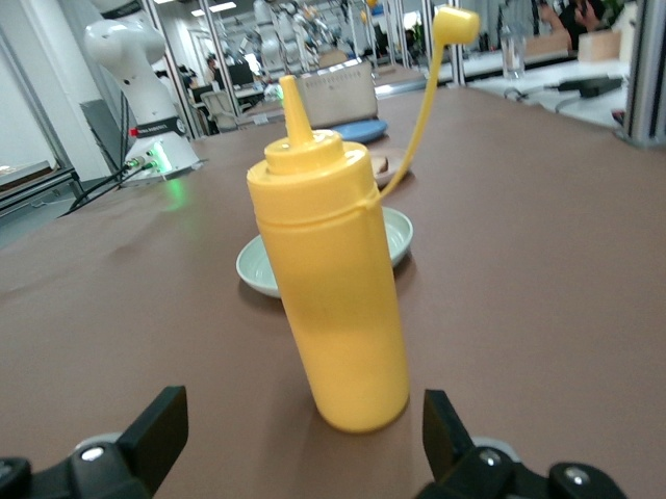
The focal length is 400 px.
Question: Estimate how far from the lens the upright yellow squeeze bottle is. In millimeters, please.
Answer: 199 mm

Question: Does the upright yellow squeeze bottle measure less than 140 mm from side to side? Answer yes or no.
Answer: yes

